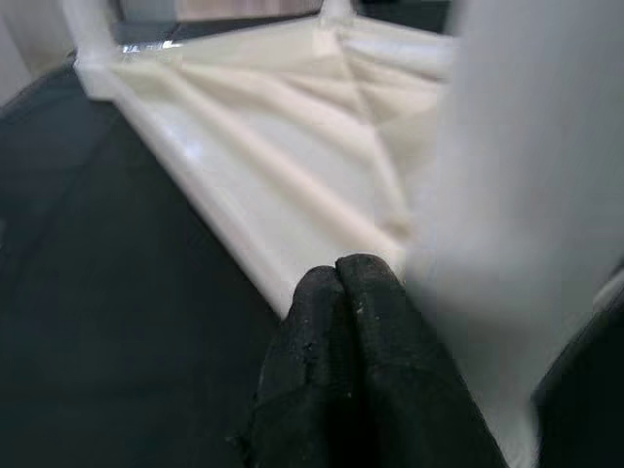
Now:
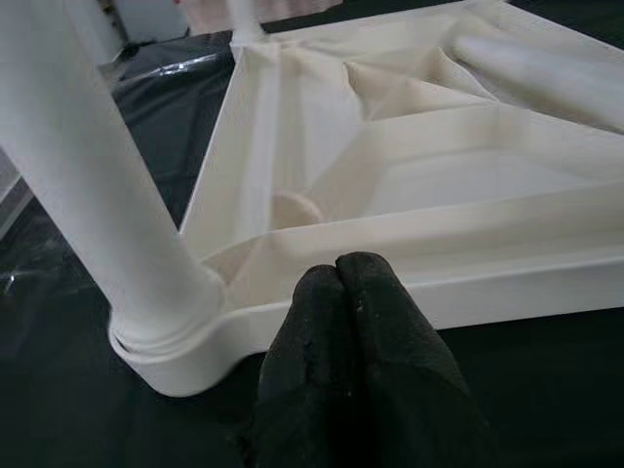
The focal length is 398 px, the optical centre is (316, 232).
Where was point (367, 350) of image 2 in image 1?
on the gripper
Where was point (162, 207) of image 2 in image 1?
moved
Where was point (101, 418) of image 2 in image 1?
out of view
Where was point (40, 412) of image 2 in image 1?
out of view
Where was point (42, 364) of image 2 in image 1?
out of view
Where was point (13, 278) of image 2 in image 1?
out of view
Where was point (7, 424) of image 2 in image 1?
out of view
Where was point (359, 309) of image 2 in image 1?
on the gripper
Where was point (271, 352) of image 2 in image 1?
on the gripper
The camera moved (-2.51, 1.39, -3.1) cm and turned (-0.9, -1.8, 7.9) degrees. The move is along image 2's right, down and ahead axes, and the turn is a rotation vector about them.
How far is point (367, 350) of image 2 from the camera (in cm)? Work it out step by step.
Match in image 1: it moves with the camera, so can't triangulate
Depth by eye ~ 6.5 cm
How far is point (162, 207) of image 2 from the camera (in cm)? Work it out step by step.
Match in image 1: it moved, so can't triangulate
Depth by eye ~ 16.0 cm
